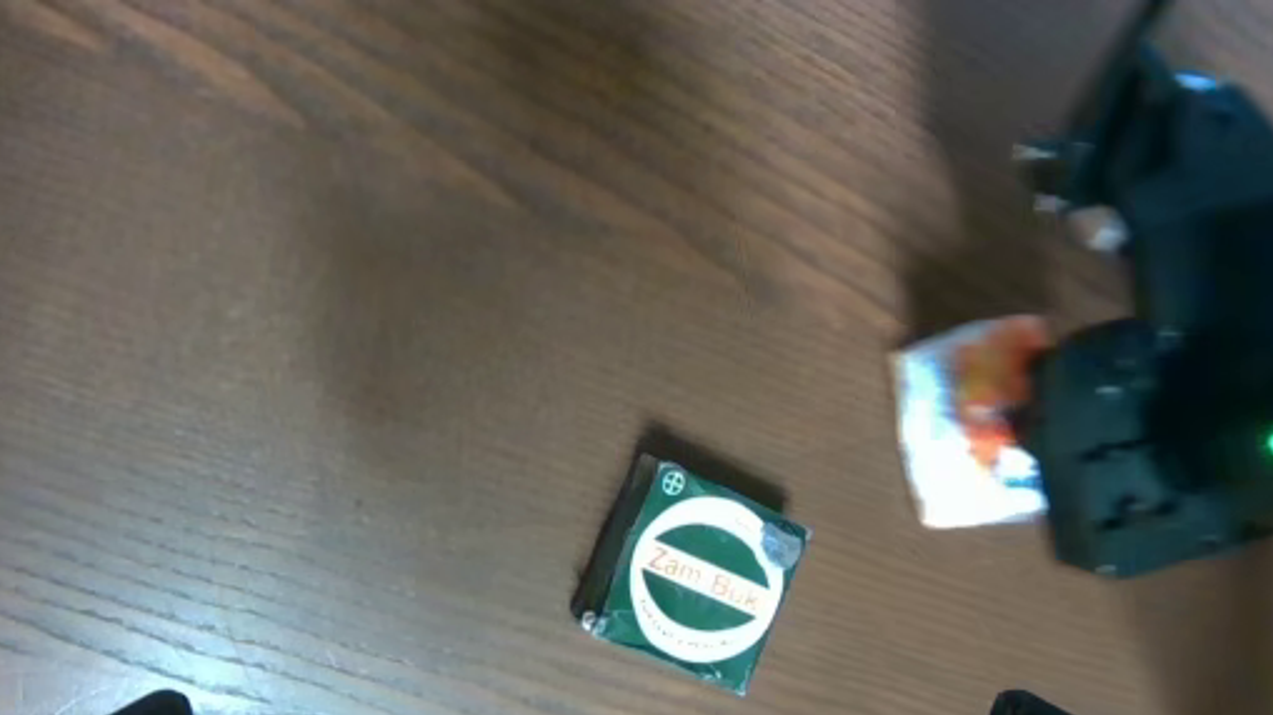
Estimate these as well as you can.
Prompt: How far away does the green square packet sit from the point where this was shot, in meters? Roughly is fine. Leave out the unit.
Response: 0.27

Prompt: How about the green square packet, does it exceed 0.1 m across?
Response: no

